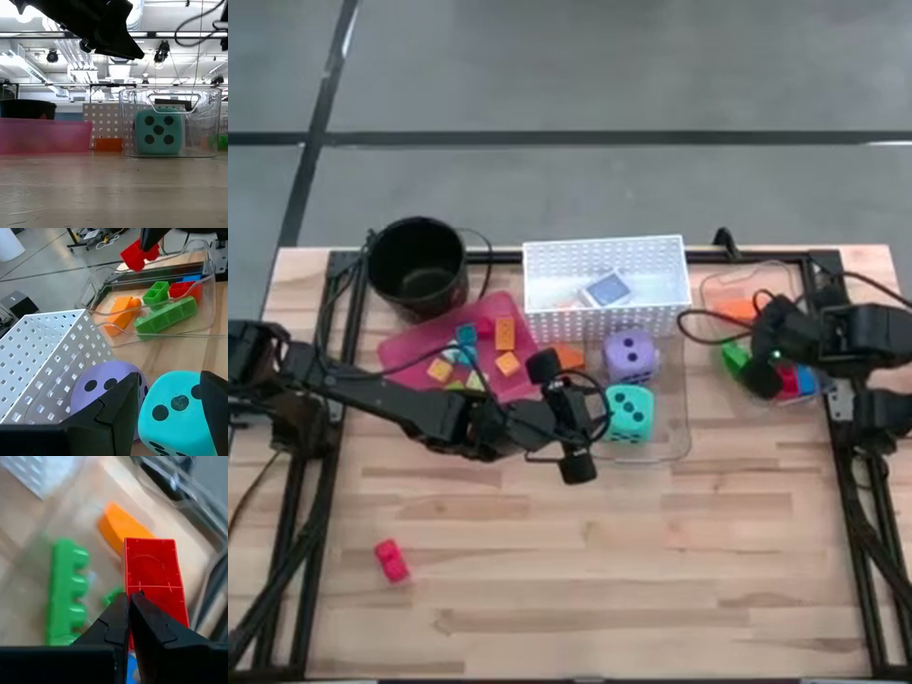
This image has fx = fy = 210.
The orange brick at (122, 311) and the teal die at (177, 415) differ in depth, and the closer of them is the teal die.
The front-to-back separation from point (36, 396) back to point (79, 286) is 2.911 metres.
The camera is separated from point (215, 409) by 0.079 metres.
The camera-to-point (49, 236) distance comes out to 5.794 metres.
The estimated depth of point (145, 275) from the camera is 0.569 metres.
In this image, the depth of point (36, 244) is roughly 5.765 metres.
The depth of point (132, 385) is 0.087 metres.
